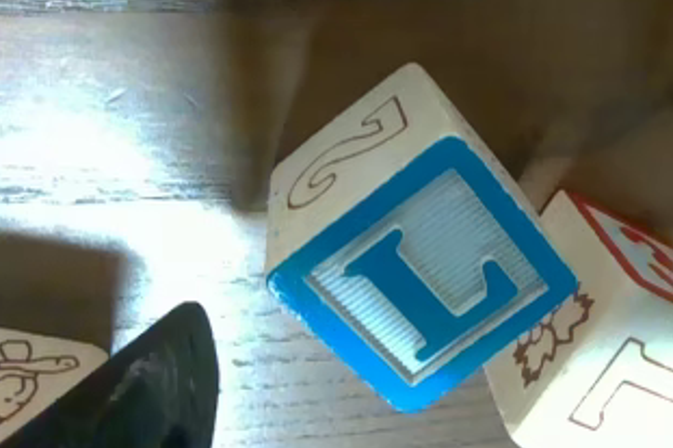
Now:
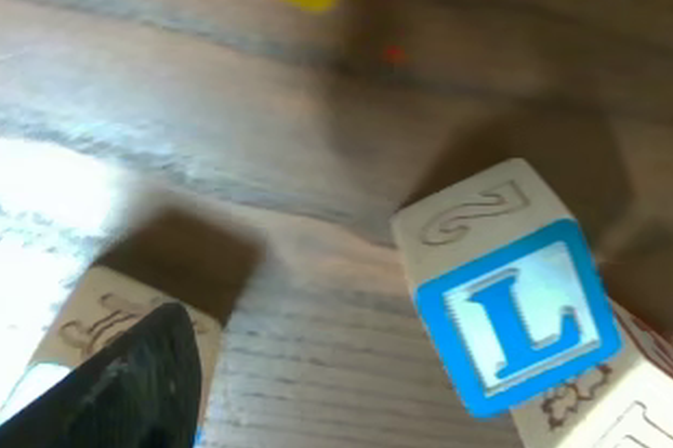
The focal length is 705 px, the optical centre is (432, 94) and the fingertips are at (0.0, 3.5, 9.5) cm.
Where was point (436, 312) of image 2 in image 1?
[308, 299]
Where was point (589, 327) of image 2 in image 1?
[525, 270]
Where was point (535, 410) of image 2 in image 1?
[508, 360]
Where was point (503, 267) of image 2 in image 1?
[379, 221]
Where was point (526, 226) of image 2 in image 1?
[400, 158]
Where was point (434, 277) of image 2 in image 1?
[292, 253]
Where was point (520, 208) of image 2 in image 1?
[397, 135]
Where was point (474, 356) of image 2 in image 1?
[381, 339]
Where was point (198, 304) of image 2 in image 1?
[64, 333]
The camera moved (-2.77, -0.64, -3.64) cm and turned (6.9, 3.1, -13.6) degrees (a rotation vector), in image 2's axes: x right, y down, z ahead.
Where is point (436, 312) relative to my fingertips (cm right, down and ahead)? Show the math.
Match in image 1: (308, 299)
Lens distortion: small
With the camera's turn undone = (308, 299) rotated by (-6.9, -3.1, 13.6) degrees = (205, 355)
Shift in x = 205 - 436 = -231 px
Pixels from centre = 205 - 432 = -227 px
Depth = (focal length * move right - pixels from centre * move ahead) / shift = (705 * (-2.77) - (-227) * (-3.64)) / (-231) = (-1952.85 - 826.28) / (-231) = -2779.13 / (-231) = 12.0 cm
Right of the camera = (x - centre x) * depth / focal length = (436 - 432) * 12.0 / 705 = 0.1 cm
Down from the camera = (y - centre y) * depth / focal length = (312 - 94) * 12.0 / 705 = 3.7 cm
Offset = (right, down, depth) - fingertips = (0.1, 3.7, 12.0) - (0.0, 3.5, 9.5) = (0.1, 0.2, 2.5) cm
Between the fingers? no
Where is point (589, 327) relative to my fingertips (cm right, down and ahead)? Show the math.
Match in image 1: (525, 270)
Lens distortion: small
With the camera's turn undone = (525, 270) rotated by (-6.9, -3.1, 13.6) degrees = (434, 375)
Shift in x = 434 - 589 = -155 px
Pixels from centre = 434 - 432 = 2 px
Depth = (focal length * move right - pixels from centre * move ahead) / shift = (705 * (-2.77) - 2 * (-3.64)) / (-155) = (-1952.85 - (-7.28)) / (-155) = -1945.57 / (-155) = 12.6 cm
Right of the camera = (x - centre x) * depth / focal length = (589 - 432) * 12.6 / 705 = 2.8 cm
Down from the camera = (y - centre y) * depth / focal length = (327 - 94) * 12.6 / 705 = 4.2 cm
Offset = (right, down, depth) - fingertips = (2.8, 4.2, 12.6) - (0.0, 3.5, 9.5) = (2.8, 0.7, 3.1) cm
Between the fingers? no
